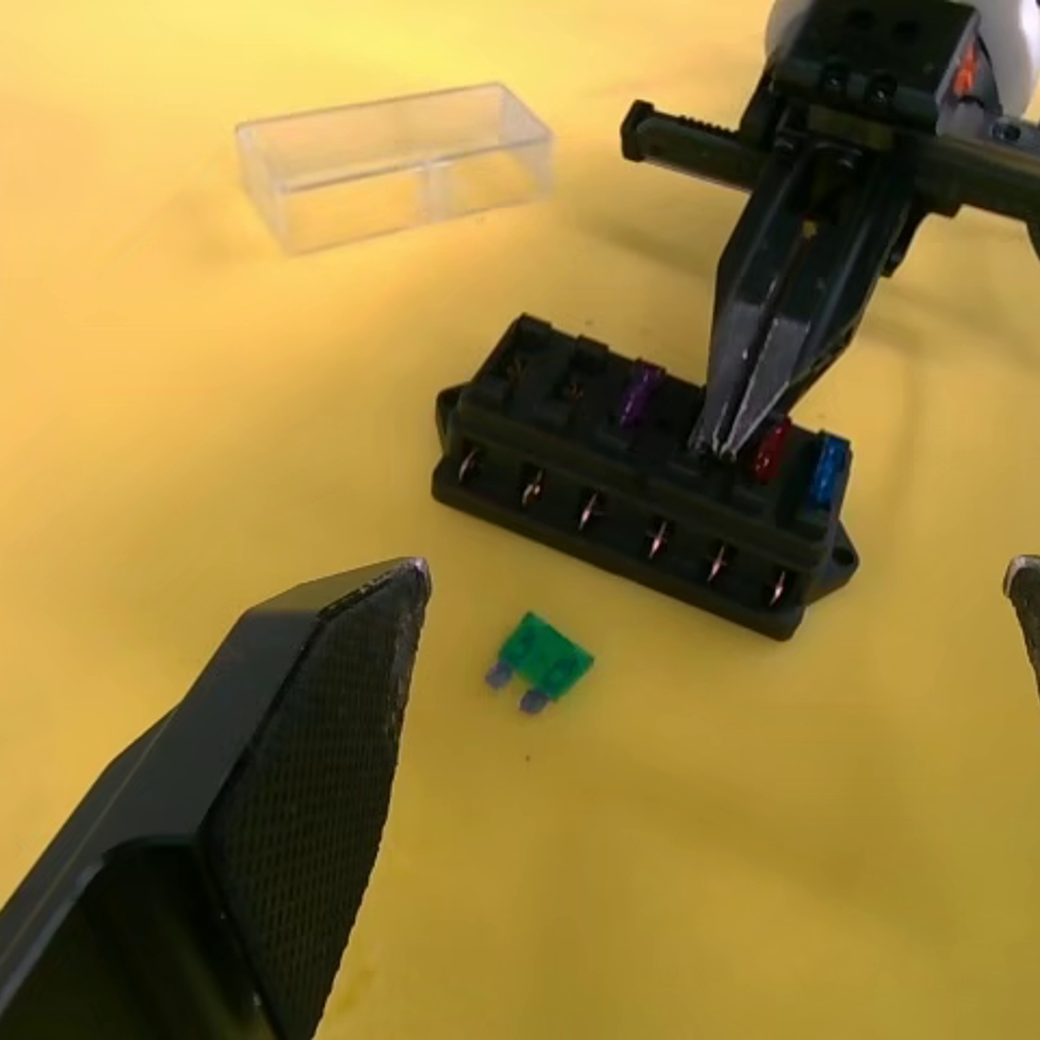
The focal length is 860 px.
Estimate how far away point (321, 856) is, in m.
0.070
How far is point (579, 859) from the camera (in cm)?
16.0
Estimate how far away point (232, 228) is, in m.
0.261
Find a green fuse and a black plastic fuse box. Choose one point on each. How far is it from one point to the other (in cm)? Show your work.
Green fuse: at (542, 659), depth ≈ 18.2 cm
Black plastic fuse box: at (644, 471), depth ≈ 18.6 cm
Difference in the image plane ≈ 4.6 cm
Depth difference = 18.6 − 18.2 = 0.4 cm
Total distance = √(difference in the image plane² + depth difference²) = √(4.6² + 0.4²) = 4.6 cm
